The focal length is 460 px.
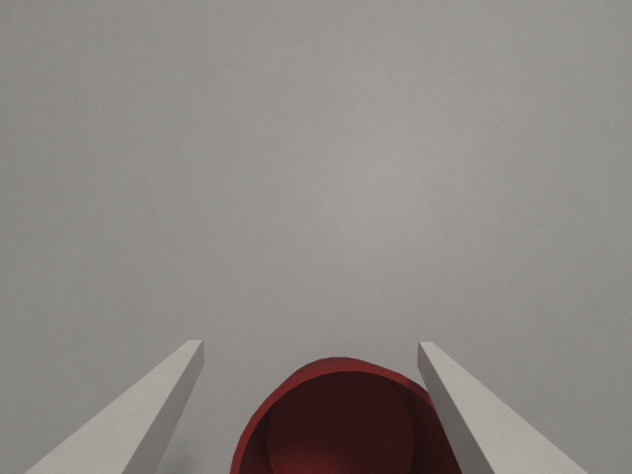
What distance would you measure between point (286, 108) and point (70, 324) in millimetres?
186

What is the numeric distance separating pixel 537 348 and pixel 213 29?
0.947 ft

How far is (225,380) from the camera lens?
0.261 meters

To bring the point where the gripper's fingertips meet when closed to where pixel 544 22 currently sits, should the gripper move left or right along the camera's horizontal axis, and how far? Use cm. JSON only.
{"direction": "right", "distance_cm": 15.7}

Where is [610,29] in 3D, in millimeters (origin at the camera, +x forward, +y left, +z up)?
(312, -199, 141)

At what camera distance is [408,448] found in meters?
0.248

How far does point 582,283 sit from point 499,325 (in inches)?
2.22

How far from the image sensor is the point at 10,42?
31.3 cm

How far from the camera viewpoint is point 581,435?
253 mm

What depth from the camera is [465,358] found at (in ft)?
0.862

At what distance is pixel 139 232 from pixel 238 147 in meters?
0.081

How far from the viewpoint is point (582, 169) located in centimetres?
28.9

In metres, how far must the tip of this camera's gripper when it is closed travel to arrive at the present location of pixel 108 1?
0.294

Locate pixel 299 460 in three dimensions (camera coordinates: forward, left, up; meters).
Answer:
(0.247, 0.009, -0.120)

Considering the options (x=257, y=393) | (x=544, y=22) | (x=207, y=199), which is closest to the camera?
(x=257, y=393)

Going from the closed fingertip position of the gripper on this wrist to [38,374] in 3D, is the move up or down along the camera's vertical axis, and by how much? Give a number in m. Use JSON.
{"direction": "down", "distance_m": 0.038}

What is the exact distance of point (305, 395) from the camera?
0.837ft

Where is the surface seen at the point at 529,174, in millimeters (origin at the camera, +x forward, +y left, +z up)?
(288, -134, 39)

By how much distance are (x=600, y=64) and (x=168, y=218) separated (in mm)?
299

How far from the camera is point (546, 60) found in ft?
1.006

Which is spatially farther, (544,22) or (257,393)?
(544,22)

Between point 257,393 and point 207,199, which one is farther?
point 207,199

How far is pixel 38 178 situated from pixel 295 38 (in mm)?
190

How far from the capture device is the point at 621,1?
1.039ft

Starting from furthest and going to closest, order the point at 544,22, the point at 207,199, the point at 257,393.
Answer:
the point at 544,22
the point at 207,199
the point at 257,393

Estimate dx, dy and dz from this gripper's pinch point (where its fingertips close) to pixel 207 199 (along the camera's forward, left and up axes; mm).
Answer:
(123, 65, 64)
